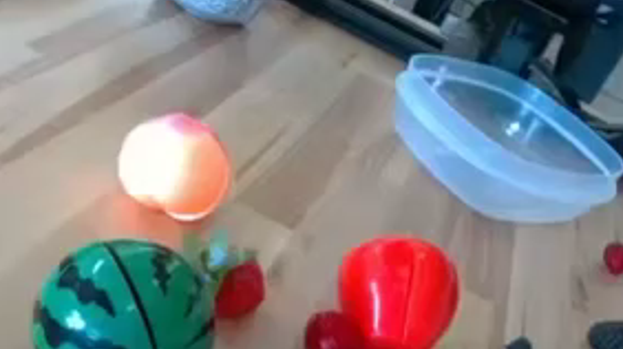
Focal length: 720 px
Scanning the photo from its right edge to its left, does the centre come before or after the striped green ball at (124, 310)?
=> Before
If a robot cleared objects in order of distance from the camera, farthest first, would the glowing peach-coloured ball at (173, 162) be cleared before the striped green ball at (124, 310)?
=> Yes
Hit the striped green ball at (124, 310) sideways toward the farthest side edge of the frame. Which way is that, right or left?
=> Right
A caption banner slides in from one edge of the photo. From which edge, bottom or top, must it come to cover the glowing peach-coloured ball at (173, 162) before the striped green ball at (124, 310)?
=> Top
